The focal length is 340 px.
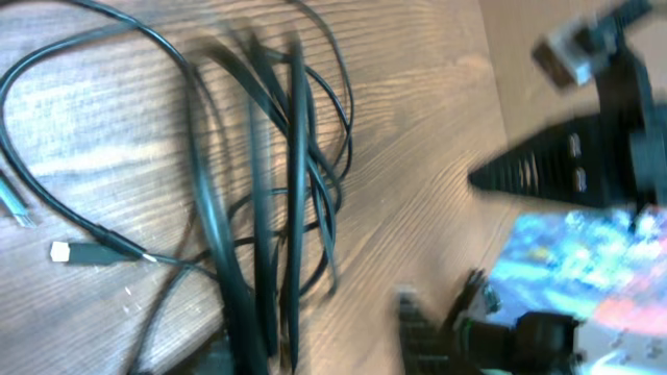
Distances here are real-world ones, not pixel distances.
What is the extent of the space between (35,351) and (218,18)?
0.800 feet

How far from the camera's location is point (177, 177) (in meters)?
0.230

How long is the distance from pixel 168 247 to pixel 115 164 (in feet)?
0.200

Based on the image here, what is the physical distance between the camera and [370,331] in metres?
0.374

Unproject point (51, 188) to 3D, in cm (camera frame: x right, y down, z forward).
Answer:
(-15.1, 0.0, 17.9)

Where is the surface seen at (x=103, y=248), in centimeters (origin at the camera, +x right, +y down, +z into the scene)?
(-13.3, 3.5, 19.3)

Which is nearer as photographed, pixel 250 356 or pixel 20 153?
pixel 250 356

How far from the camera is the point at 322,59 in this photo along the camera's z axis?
35.6 cm

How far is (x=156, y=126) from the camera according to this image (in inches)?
8.78

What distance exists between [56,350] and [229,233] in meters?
0.116

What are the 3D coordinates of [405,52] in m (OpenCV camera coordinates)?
(0.105, -0.200, 0.498)

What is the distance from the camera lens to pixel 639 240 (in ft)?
2.576

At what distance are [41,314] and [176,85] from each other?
0.155 meters

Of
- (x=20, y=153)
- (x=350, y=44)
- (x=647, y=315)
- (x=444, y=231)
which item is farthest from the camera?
(x=647, y=315)

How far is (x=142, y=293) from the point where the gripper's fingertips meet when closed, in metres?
0.165

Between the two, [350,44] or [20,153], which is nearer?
[20,153]

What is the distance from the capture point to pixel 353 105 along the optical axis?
38.8cm

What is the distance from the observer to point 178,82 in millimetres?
237

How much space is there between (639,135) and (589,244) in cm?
82.3

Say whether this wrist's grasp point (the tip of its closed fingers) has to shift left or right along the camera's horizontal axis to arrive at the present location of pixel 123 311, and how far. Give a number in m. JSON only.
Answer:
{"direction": "left", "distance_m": 0.124}

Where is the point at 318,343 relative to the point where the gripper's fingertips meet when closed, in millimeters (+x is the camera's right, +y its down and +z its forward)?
(-14, 111, 218)

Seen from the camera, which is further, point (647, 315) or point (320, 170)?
point (647, 315)

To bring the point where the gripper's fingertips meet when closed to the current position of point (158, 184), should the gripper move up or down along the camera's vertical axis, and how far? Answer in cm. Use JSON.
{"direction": "up", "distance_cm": 3.6}

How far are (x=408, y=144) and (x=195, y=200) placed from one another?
319 mm

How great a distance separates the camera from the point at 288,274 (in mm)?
280

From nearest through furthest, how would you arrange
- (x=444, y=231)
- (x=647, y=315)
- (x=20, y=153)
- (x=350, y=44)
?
(x=20, y=153)
(x=350, y=44)
(x=444, y=231)
(x=647, y=315)

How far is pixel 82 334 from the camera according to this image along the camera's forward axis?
183 millimetres
